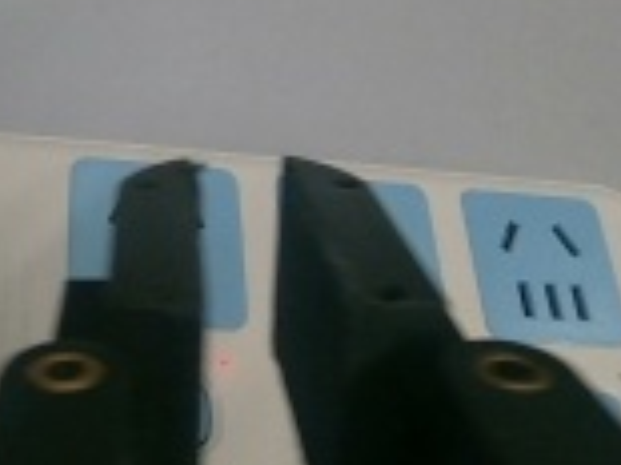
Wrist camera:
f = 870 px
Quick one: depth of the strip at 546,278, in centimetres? 19.7 centimetres.
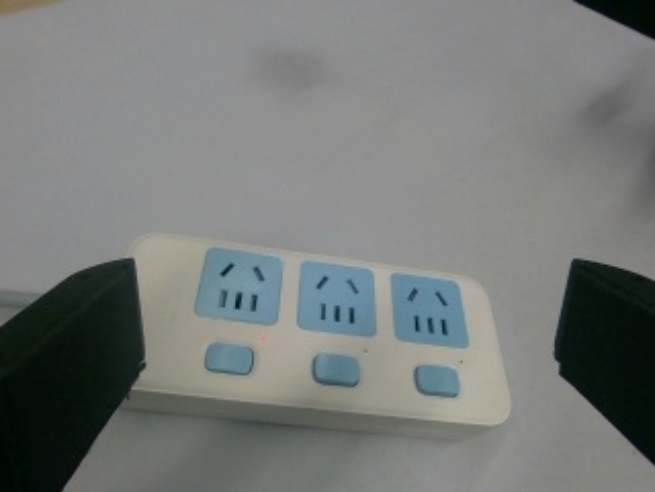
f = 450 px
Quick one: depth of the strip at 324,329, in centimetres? 18.6 centimetres.
